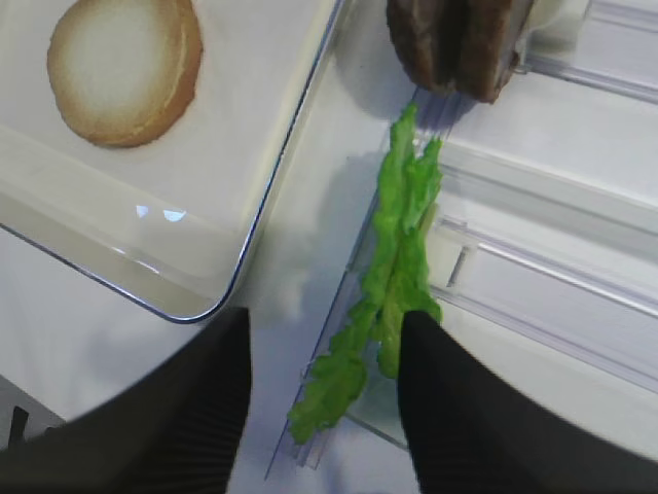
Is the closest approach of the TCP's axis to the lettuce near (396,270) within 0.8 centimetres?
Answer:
no
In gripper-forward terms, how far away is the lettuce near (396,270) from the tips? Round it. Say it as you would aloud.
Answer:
three centimetres
